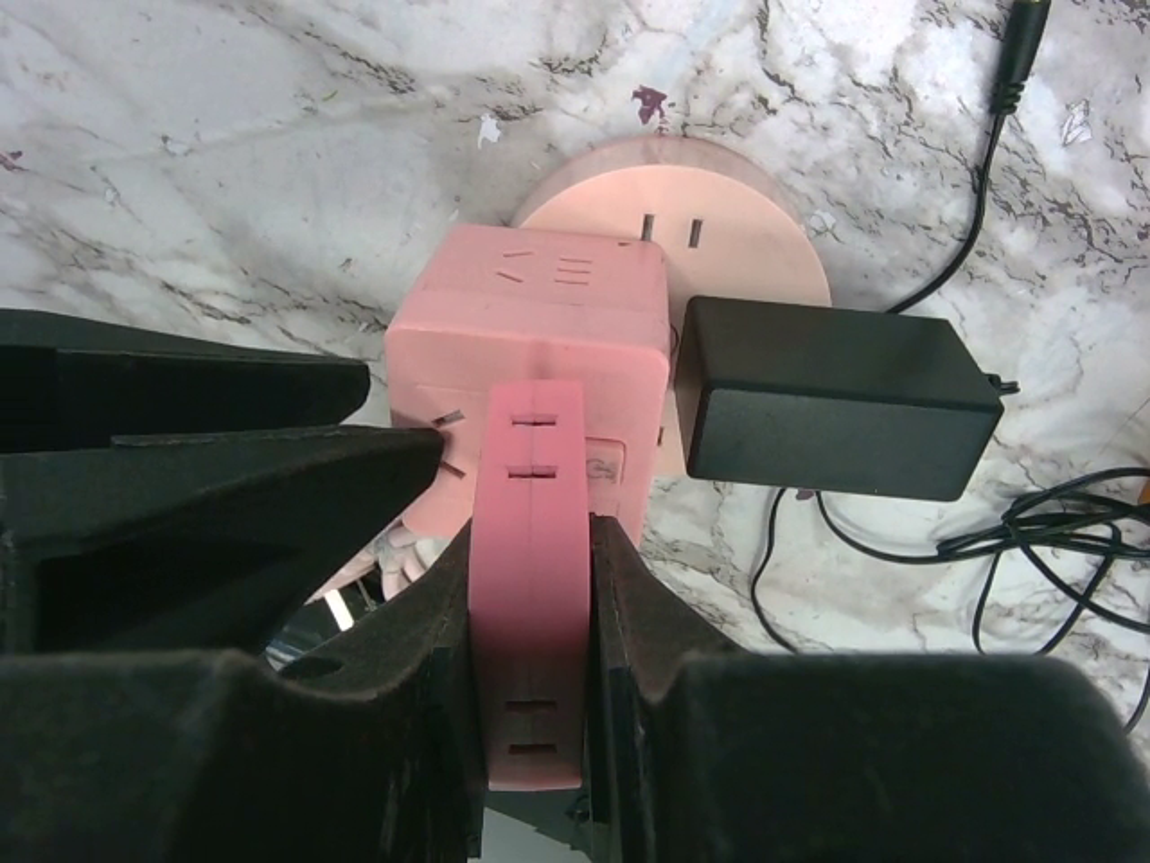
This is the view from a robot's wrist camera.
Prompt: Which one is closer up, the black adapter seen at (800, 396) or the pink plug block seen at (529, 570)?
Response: the pink plug block

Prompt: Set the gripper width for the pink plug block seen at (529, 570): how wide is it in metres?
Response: roughly 0.017 m

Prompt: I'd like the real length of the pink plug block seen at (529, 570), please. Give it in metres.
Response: roughly 0.072 m

